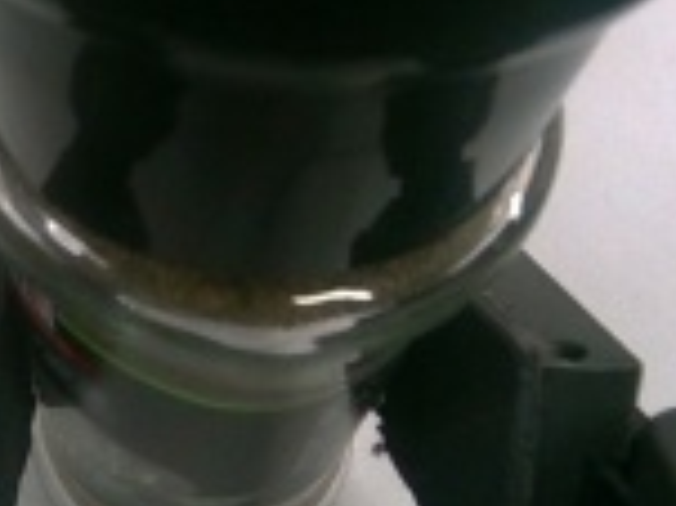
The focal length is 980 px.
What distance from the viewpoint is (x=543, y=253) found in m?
0.157

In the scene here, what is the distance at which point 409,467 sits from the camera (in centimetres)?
9.8

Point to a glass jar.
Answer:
(226, 427)

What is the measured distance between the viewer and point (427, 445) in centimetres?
9.4

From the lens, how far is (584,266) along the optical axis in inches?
6.19

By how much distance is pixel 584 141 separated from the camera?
169mm

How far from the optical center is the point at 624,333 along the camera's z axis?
6.01 inches

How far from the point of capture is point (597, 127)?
17.1 centimetres
